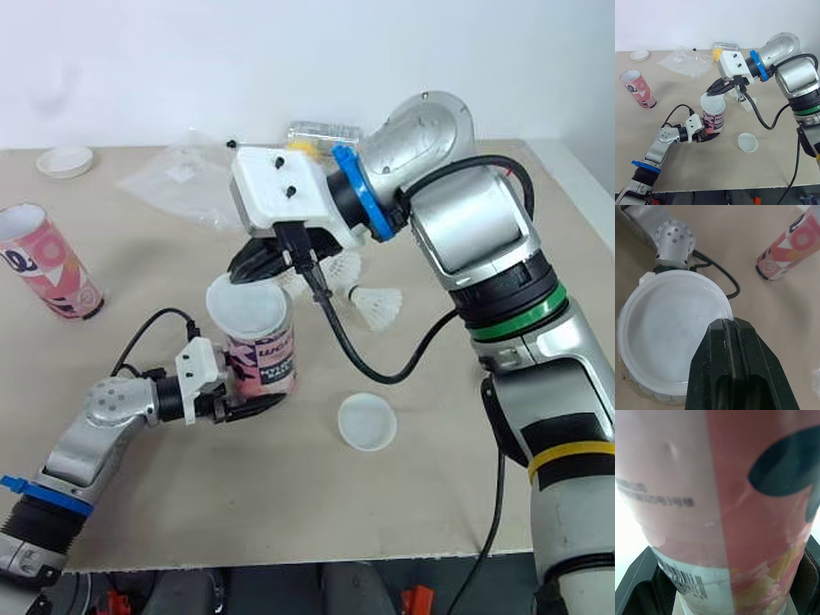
how far away is the white lid seen at (670, 333) from the camera in this shot
Tell me briefly.
Roughly 0.105m.
how far away is pixel (773, 244) from the camera in this shot
Tell me briefly.
Roughly 0.333m.
how far away is pixel (657, 226) from the camera in this shot
Tell me briefly.
Roughly 0.232m.
how far away is pixel (755, 279) from the camera in this shot
Tell me briefly.
Roughly 0.359m.
how far away is pixel (665, 247) from the camera in this shot
Tell me briefly.
Roughly 0.221m.
how far away is pixel (692, 264) from the camera in this shot
Tell me briefly.
Roughly 0.296m.
